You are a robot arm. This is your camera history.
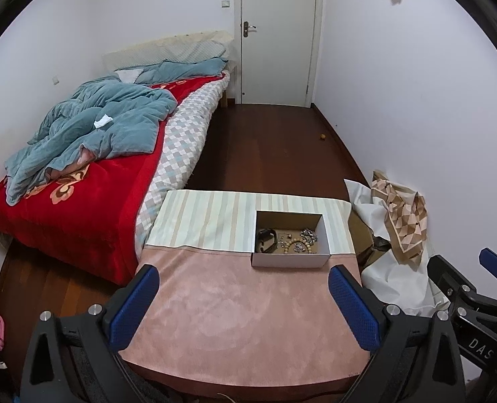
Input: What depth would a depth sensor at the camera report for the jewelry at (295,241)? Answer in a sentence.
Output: The jewelry at (295,241) sits about 52.7 cm away.
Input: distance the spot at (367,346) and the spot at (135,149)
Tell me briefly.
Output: Roughly 83.8 cm.
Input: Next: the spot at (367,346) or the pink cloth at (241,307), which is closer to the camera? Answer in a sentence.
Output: The closer one is the spot at (367,346).
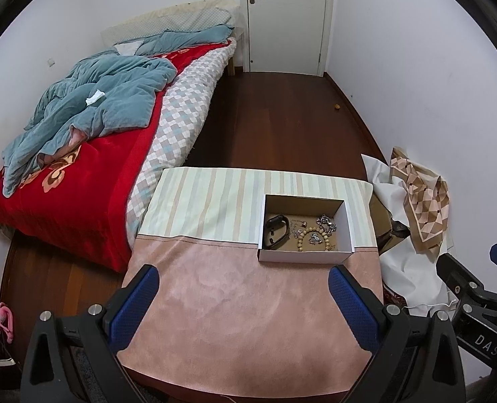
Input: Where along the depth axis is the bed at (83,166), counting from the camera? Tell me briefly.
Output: 50.2 cm, roughly.
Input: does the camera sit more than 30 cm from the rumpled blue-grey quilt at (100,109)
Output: Yes.
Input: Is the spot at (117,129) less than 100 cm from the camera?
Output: Yes.
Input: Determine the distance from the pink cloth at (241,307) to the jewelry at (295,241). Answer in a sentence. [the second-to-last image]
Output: That's roughly 22.2 cm.
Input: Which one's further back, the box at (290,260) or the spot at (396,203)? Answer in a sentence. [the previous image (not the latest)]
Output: My answer is the spot at (396,203).
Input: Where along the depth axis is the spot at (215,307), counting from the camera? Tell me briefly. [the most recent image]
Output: 35.5 cm or so.
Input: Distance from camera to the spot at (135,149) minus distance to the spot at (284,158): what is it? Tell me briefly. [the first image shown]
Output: Roughly -86.6 cm.
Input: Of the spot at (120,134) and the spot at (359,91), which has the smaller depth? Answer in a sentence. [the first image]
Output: That's the spot at (120,134).
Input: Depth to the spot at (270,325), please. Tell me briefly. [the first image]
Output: Depth: 38.2 cm.
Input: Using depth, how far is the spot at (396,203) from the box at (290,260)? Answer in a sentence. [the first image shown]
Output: I'd say 80.1 cm.
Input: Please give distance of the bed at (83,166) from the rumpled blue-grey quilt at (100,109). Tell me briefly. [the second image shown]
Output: Straight line: 24.7 cm.
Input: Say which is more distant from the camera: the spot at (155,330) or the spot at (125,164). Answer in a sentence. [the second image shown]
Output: The spot at (125,164) is deeper.
